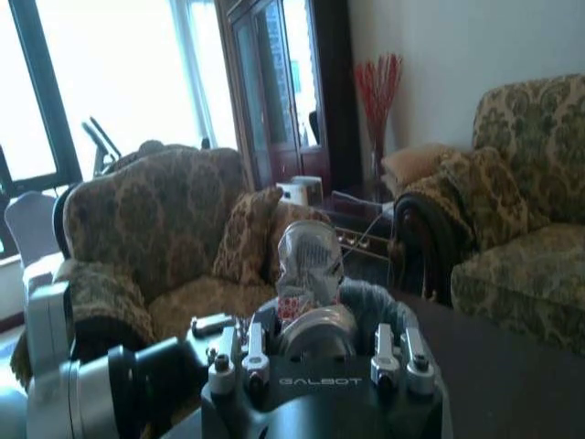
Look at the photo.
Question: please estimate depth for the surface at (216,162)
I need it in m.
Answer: 1.862

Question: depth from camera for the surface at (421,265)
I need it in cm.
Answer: 155.8

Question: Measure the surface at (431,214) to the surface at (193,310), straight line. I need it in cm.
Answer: 118.5

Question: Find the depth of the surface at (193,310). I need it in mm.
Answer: 1405

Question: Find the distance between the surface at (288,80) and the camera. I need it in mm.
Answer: 2942

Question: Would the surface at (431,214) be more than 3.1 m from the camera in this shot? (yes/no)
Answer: no

